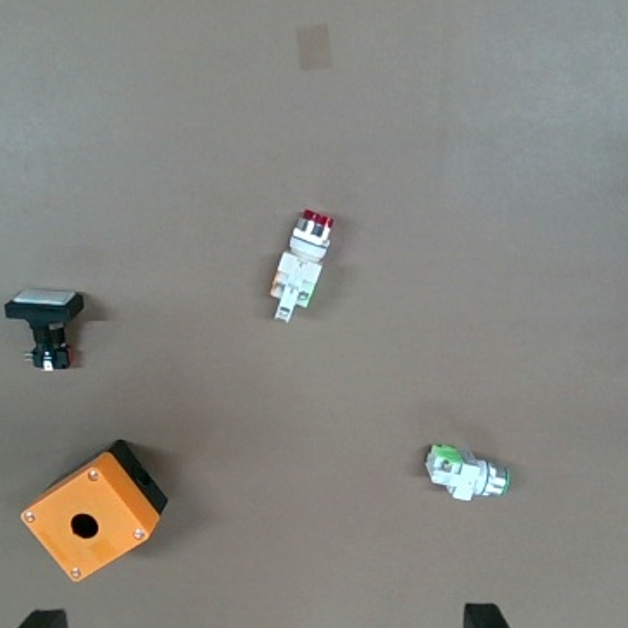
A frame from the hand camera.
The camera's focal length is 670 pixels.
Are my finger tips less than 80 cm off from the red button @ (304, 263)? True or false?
true
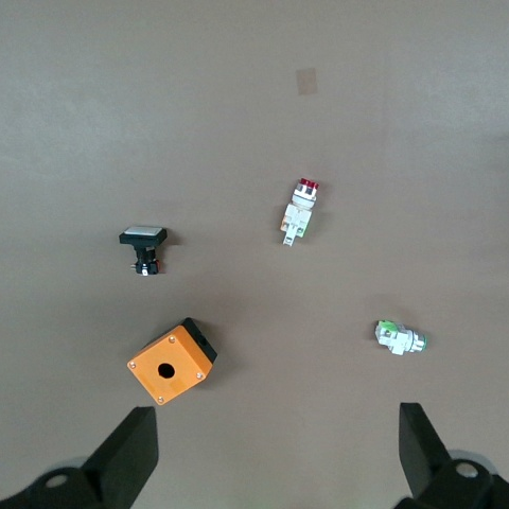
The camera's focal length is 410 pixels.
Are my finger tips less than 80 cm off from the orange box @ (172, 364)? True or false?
true
